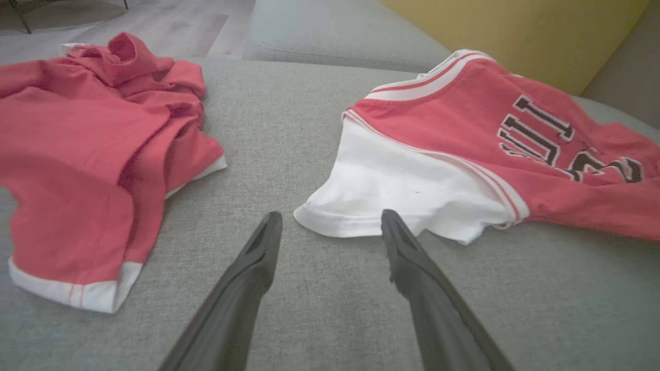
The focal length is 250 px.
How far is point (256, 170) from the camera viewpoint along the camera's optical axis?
183 millimetres

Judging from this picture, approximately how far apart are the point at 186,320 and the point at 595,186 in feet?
0.905

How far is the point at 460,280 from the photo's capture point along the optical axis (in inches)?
5.99

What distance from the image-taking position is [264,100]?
25.6 centimetres

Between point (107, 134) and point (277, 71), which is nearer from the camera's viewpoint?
point (107, 134)

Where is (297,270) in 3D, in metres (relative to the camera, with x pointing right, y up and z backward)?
(-0.019, -0.041, -0.141)

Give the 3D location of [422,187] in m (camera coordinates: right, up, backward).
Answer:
(0.066, 0.006, -0.182)

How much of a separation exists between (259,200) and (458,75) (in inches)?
8.54

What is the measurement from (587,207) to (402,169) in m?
0.134

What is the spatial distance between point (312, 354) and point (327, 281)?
36mm

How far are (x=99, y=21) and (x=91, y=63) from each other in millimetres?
2038

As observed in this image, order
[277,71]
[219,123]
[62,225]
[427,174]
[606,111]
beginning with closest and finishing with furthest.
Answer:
[62,225], [427,174], [219,123], [277,71], [606,111]

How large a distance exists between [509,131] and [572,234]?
101 millimetres

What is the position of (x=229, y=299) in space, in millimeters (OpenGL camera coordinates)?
(-27, -27, -66)

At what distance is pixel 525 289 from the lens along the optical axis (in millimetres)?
156

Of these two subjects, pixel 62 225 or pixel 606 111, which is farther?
pixel 606 111

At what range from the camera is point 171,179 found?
0.144 metres

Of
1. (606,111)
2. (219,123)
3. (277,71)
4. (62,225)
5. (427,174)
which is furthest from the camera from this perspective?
(606,111)

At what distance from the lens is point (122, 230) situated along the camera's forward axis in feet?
0.418

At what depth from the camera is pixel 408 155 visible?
194 millimetres

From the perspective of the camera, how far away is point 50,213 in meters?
0.115

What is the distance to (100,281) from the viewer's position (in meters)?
0.114

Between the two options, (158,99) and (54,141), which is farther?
(158,99)
